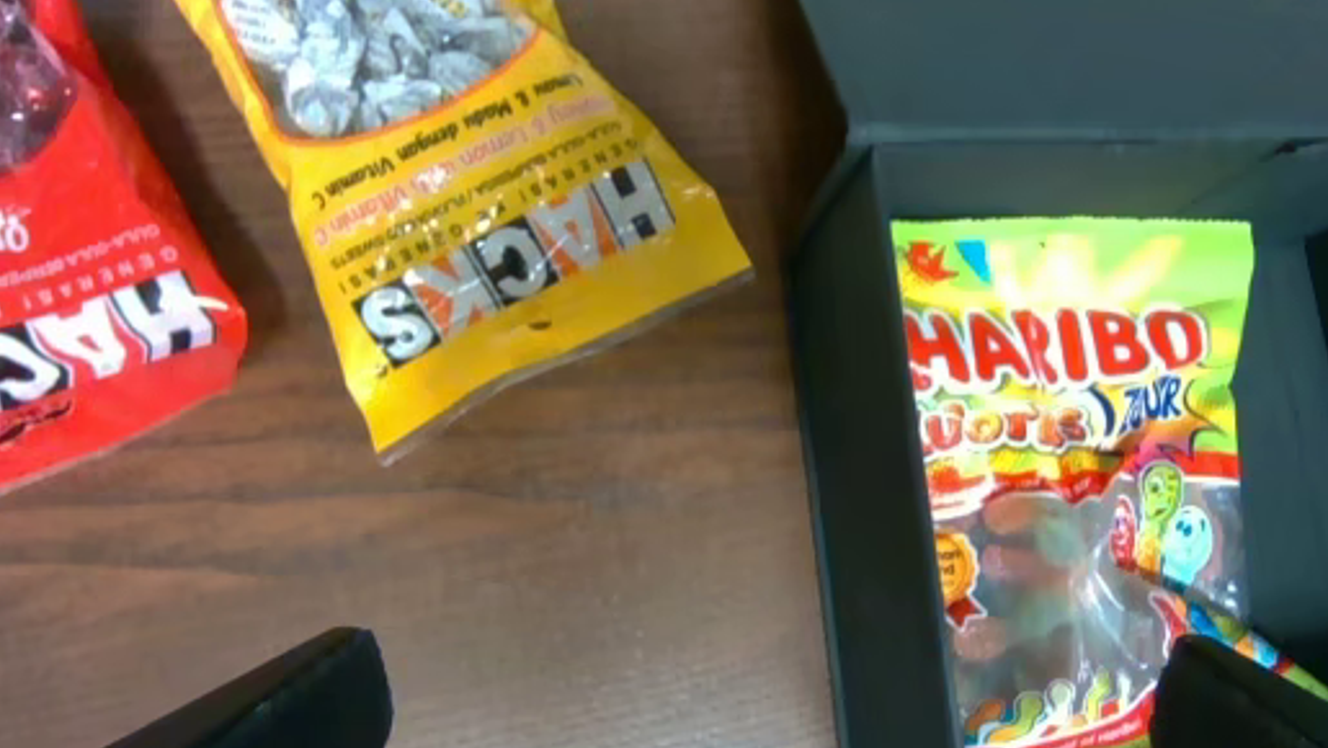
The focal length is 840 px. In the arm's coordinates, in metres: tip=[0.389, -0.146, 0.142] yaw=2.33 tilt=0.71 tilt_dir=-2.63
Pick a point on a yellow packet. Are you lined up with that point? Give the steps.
Yellow packet: at (509, 220)
Going straight down, the gripper lands at: (650, 613)
Gap right in the picture ≈ -0.045 m
Gap up in the picture ≈ 0.104 m
Picture right, in the arm's axes = (cos(yaw), sin(yaw)) = (cos(2.33), sin(2.33)) = (-0.688, 0.725)
Picture up, in the arm's axes = (-sin(yaw), cos(yaw)) = (-0.725, -0.688)
Move = gap right × picture right + gap up × picture up = -0.045 × (-0.688, 0.725) + 0.104 × (-0.725, -0.688) = (-0.044, -0.104) m
Target = tip + move = (0.389, -0.146) + (-0.044, -0.104) = (0.345, -0.250) m
Length of the move = √((-0.044)² + (-0.104)²) = 0.113 m
Lined up (within 0.02 m)? 0.113 ≥ 0.02, so no
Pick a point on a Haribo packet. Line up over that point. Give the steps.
Haribo packet: at (1071, 313)
Going straight down, the gripper lands at: (650, 613)
Gap right in the picture ≈ 0.121 m
Gap up in the picture ≈ 0.090 m
Picture right, in the arm's axes = (cos(yaw), sin(yaw)) = (cos(2.33), sin(2.33)) = (-0.688, 0.725)
Picture up, in the arm's axes = (-sin(yaw), cos(yaw)) = (-0.725, -0.688)
Move = gap right × picture right + gap up × picture up = 0.121 × (-0.688, 0.725) + 0.090 × (-0.725, -0.688) = (-0.148, 0.026) m
Target = tip + move = (0.389, -0.146) + (-0.148, 0.026) = (0.241, -0.120) m
Length of the move = √((-0.148)² + 0.026²) = 0.150 m
Lined up to begin with (within 0.02 m)? 0.150 ≥ 0.02, so no
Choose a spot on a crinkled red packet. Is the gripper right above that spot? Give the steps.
Crinkled red packet: at (91, 326)
Going straight down, the gripper lands at: (650, 613)
Gap right in the picture ≈ -0.140 m
Gap up in the picture ≈ 0.066 m
Picture right, in the arm's axes = (cos(yaw), sin(yaw)) = (cos(2.33), sin(2.33)) = (-0.688, 0.725)
Picture up, in the arm's axes = (-sin(yaw), cos(yaw)) = (-0.725, -0.688)
Move = gap right × picture right + gap up × picture up = -0.140 × (-0.688, 0.725) + 0.066 × (-0.725, -0.688) = (0.048, -0.147) m
Target = tip + move = (0.389, -0.146) + (0.048, -0.147) = (0.437, -0.293) m
Length of the move = √(0.048² + (-0.147)²) = 0.155 m
Lined up (within 0.02 m)? 0.155 ≥ 0.02, so no
